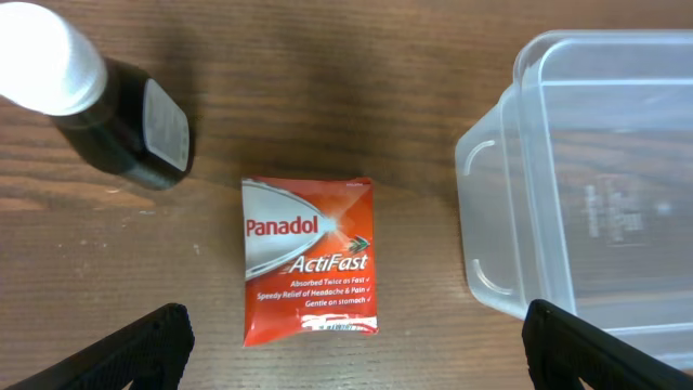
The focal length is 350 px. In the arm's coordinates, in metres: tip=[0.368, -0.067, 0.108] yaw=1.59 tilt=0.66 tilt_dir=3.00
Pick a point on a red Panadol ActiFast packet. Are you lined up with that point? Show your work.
Red Panadol ActiFast packet: at (311, 258)
Spot straight below the gripper: (325, 294)
Gap right in the image ~ -0.008 m
Gap up in the image ~ 0.018 m
Image right, in the arm's axes = (cos(yaw), sin(yaw)) = (cos(1.59), sin(1.59)) = (-0.019, 1.000)
Image up, in the arm's axes = (-sin(yaw), cos(yaw)) = (-1.000, -0.019)
Move = gap right * image right + gap up * image up = -0.008 * (-0.019, 1.000) + 0.018 * (-1.000, -0.019) = (-0.018, -0.008) m
Target = tip + move = (0.368, -0.067) + (-0.018, -0.008) = (0.350, -0.075) m
Length of the move = sqrt((-0.018)**2 + (-0.008)**2) = 0.01970 m
Lined up (within 0.02 m)? 0.01970 < 0.02, so yes
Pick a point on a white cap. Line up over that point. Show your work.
White cap: at (49, 60)
Spot straight below the gripper: (325, 294)
Gap right in the image ~ -0.091 m
Gap up in the image ~ 0.074 m
Image right, in the arm's axes = (cos(yaw), sin(yaw)) = (cos(1.59), sin(1.59)) = (-0.019, 1.000)
Image up, in the arm's axes = (-sin(yaw), cos(yaw)) = (-1.000, -0.019)
Move = gap right * image right + gap up * image up = -0.091 * (-0.019, 1.000) + 0.074 * (-1.000, -0.019) = (-0.072, -0.092) m
Target = tip + move = (0.368, -0.067) + (-0.072, -0.092) = (0.296, -0.159) m
Length of the move = sqrt((-0.072)**2 + (-0.092)**2) = 0.117 m
Already lined up (within 0.02 m)? 0.117 >= 0.02, so no
